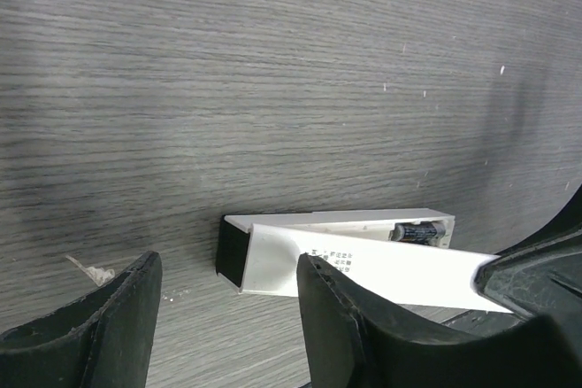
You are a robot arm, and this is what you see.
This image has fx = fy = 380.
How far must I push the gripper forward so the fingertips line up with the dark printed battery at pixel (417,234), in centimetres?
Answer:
4.3 cm
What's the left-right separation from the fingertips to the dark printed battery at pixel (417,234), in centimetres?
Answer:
right by 9.9 cm
